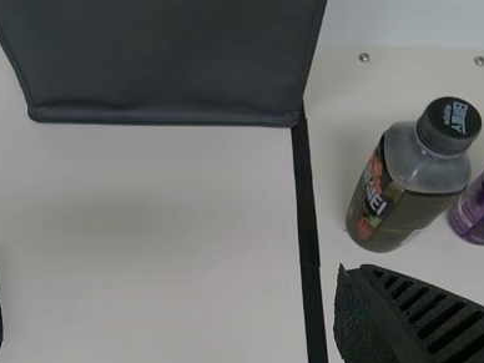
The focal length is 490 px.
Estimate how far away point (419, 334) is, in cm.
8.8
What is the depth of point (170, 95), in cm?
51.7
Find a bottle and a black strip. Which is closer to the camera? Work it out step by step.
Bottle: pixel (417, 174), depth ≈ 37.1 cm
Black strip: pixel (303, 174), depth ≈ 52.1 cm
Depths: 37.1 < 52.1
Closer to the camera: bottle
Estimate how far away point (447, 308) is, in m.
0.09
